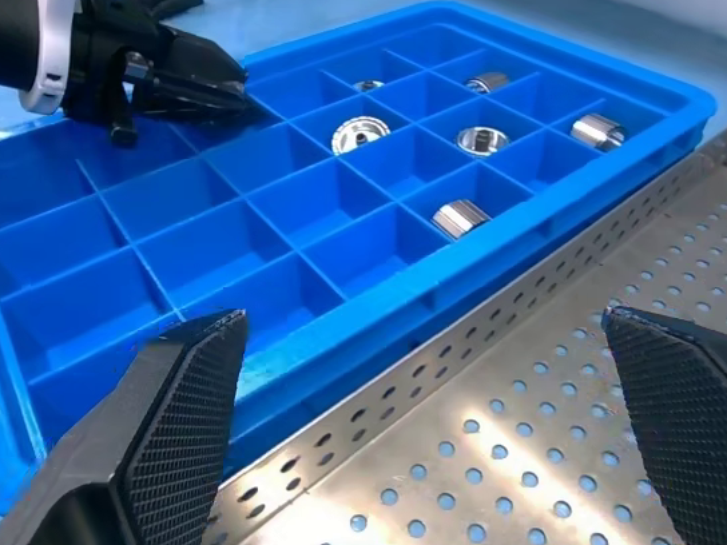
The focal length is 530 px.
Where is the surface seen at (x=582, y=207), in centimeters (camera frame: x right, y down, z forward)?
(10.5, -3.1, 25.4)

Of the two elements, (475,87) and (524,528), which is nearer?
(524,528)

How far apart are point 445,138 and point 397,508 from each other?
0.227m

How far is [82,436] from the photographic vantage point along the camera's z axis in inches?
2.45

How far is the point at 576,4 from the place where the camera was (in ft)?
1.882

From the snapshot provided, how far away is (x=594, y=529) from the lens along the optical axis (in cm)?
19.2

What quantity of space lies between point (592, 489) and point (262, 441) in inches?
4.98

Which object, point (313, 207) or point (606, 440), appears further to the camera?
point (313, 207)

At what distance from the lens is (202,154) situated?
29.3cm

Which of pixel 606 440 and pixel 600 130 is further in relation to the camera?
pixel 600 130

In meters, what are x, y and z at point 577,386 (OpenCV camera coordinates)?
(0.095, 0.051, 0.234)

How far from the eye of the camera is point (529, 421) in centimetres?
22.2

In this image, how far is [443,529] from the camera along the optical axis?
0.626ft

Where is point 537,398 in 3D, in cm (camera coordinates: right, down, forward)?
(7.6, 5.5, 23.0)

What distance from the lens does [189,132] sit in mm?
312

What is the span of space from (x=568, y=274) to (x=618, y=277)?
39 millimetres

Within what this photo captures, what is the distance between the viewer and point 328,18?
1.854 feet

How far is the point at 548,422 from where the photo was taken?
222 mm

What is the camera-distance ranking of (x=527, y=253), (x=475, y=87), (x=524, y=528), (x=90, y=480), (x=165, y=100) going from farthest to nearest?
(x=475, y=87) > (x=165, y=100) > (x=527, y=253) > (x=524, y=528) > (x=90, y=480)

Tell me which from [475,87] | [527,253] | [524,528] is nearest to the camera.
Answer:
[524,528]

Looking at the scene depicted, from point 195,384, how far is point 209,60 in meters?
0.255

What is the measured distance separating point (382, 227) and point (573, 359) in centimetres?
11.0

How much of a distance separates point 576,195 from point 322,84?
0.679 feet
